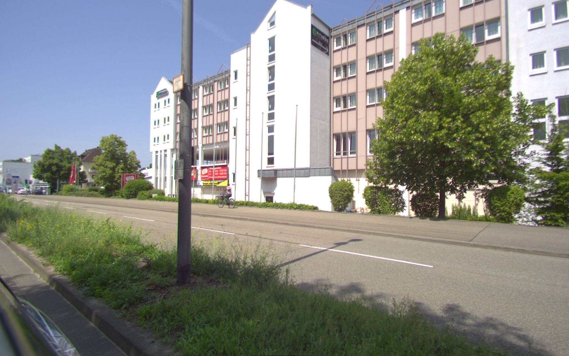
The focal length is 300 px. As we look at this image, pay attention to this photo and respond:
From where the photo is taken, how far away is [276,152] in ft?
93.5

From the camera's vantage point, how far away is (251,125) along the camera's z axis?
102 ft

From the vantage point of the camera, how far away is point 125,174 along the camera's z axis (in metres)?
42.9

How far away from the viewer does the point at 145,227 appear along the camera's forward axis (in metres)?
11.6

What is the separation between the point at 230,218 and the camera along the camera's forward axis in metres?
15.5

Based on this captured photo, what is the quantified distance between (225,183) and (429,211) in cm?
2682

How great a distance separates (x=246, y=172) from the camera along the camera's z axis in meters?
31.3

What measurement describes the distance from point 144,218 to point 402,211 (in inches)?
539

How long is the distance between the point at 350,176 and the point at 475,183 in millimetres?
14544

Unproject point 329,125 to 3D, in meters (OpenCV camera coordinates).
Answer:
(4.82, -4.84, 28.53)

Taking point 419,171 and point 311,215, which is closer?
point 419,171

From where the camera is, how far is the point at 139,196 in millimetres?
34847

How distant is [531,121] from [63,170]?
75360 mm

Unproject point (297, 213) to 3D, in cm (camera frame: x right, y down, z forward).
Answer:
(100, 209, 1736)

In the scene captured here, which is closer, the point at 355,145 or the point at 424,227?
the point at 424,227

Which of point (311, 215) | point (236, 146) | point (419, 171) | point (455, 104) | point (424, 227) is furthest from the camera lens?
point (236, 146)

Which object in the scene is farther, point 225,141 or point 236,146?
point 225,141

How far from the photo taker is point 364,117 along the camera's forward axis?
2622 centimetres

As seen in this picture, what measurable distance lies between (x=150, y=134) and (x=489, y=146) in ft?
168

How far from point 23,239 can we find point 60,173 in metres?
67.9

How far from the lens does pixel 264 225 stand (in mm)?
13216

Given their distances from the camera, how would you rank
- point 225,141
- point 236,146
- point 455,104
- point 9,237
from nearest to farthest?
1. point 9,237
2. point 455,104
3. point 236,146
4. point 225,141

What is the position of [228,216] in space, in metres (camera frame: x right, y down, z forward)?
(-2.87, 2.11, 16.32)
